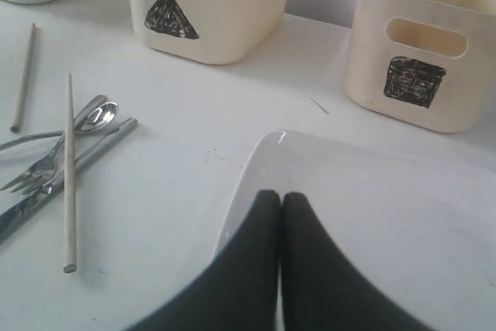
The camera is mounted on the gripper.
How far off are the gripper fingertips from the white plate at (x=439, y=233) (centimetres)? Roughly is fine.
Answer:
The white plate at (x=439, y=233) is 28 cm away.
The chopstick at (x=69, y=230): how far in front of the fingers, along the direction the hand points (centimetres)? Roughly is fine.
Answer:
Approximately 16 cm.
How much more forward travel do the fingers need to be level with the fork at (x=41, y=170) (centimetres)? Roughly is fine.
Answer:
Around 22 cm forward.
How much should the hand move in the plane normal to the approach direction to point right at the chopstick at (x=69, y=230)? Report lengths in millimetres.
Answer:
The sideways and vertical offset from the gripper's axis to the chopstick at (x=69, y=230) is 150 mm left and 124 mm down.
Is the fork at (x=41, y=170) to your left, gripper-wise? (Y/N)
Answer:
Y.
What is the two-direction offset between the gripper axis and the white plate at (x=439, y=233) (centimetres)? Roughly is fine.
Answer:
The in-plane displacement from the gripper axis to the white plate at (x=439, y=233) amounts to 13 cm right and 15 cm down.
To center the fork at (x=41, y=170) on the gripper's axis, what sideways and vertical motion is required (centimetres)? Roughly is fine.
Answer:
Aligning the claw with the fork at (x=41, y=170) in the gripper's frame takes 19 cm left and 11 cm down.
